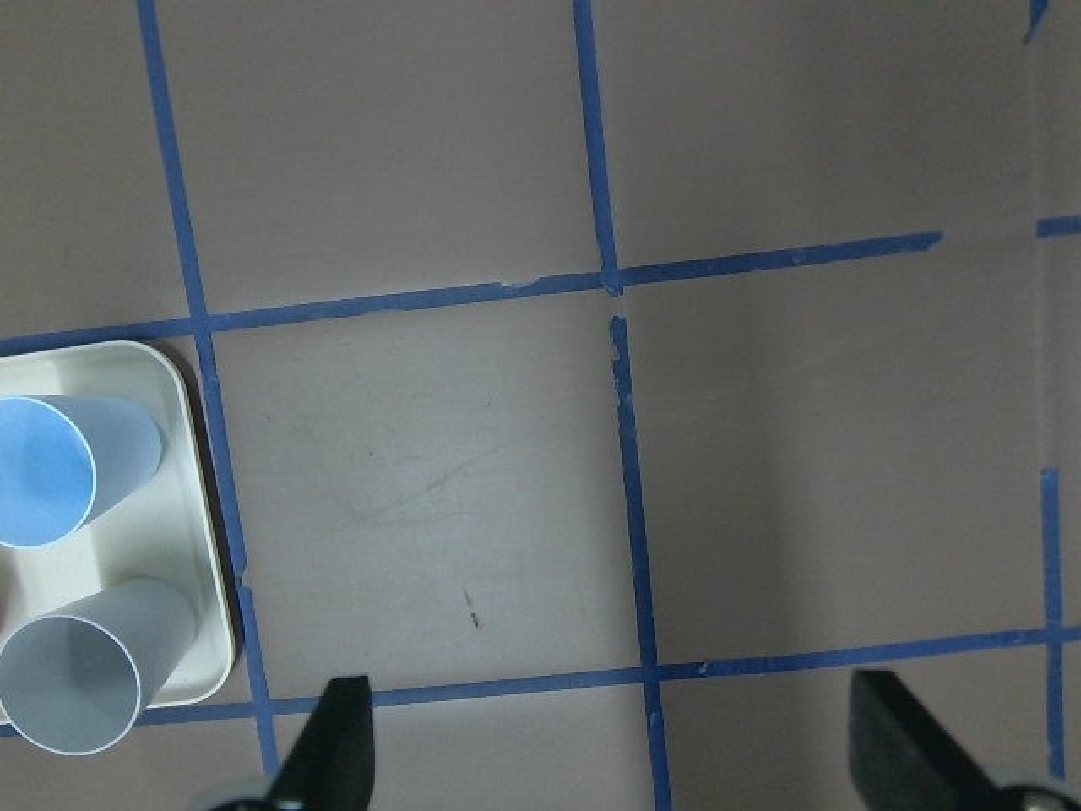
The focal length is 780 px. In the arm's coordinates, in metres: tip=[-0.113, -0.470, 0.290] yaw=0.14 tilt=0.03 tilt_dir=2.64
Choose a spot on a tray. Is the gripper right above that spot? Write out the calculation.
Tray: at (156, 533)
Spot straight below the gripper: (582, 457)
Gap right in the image ≈ -0.256 m
Gap up in the image ≈ -0.043 m
Image right, in the arm's axes = (cos(yaw), sin(yaw)) = (cos(0.14), sin(0.14)) = (0.990, 0.140)
Image up, in the arm's axes = (-sin(yaw), cos(yaw)) = (-0.140, 0.990)
Move = gap right × image right + gap up × image up = -0.256 × (0.990, 0.140) + (-0.043) × (-0.140, 0.990) = (-0.247, -0.078) m
New position = tip + move = (-0.113, -0.470) + (-0.247, -0.078) = (-0.360, -0.548) m
Distance to move = √((-0.247)² + (-0.078)²) = 0.259 m
Lined up (within 0.02 m)? 0.259 ≥ 0.02, so no
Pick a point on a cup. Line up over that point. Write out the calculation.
Cup: at (61, 465)
Spot straight below the gripper: (582, 457)
Gap right in the image ≈ -0.300 m
Gap up in the image ≈ 0.002 m
Image right, in the arm's axes = (cos(yaw), sin(yaw)) = (cos(0.14), sin(0.14)) = (0.990, 0.140)
Image up, in the arm's axes = (-sin(yaw), cos(yaw)) = (-0.140, 0.990)
Move = gap right × image right + gap up × image up = -0.300 × (0.990, 0.140) + 0.002 × (-0.140, 0.990) = (-0.297, -0.040) m
New position = tip + move = (-0.113, -0.470) + (-0.297, -0.040) = (-0.410, -0.510) m
Distance to move = √((-0.297)² + (-0.040)²) = 0.300 m
Already lined up (within 0.02 m)? 0.300 ≥ 0.02, so no
